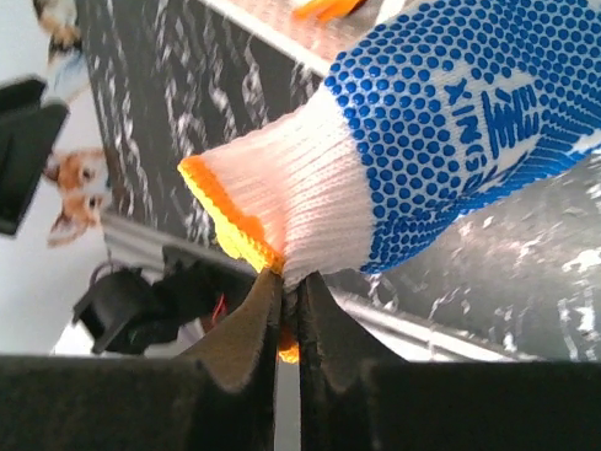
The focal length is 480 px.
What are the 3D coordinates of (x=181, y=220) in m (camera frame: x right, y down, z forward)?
(-0.152, -0.006, 0.615)

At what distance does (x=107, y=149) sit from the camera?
2.359ft

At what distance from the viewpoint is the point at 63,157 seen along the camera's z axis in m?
0.750

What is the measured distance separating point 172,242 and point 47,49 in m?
0.358

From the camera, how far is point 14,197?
0.293 meters

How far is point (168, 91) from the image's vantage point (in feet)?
1.807

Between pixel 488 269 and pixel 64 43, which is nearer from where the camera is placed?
pixel 488 269

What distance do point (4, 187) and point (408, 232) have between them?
0.261 m

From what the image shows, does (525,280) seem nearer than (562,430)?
No

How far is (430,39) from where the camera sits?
0.128 m

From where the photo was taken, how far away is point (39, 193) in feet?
2.409

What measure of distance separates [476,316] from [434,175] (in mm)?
249

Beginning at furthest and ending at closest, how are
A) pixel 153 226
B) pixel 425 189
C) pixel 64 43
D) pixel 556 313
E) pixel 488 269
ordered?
pixel 64 43 > pixel 153 226 > pixel 488 269 > pixel 556 313 > pixel 425 189

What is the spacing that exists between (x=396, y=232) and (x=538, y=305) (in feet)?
0.734

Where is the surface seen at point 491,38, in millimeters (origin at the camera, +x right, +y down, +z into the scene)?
(52, -51, 128)

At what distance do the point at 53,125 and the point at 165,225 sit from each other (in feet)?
1.192

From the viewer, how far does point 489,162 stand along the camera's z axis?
129 mm

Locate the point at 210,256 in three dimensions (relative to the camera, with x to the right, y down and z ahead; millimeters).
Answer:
(-109, 37, 587)

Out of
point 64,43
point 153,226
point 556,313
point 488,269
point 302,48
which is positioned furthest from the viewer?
point 64,43

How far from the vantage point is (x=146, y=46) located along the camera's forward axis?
0.558m

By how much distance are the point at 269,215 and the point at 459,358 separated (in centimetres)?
28.9

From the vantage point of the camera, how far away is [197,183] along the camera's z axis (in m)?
0.133
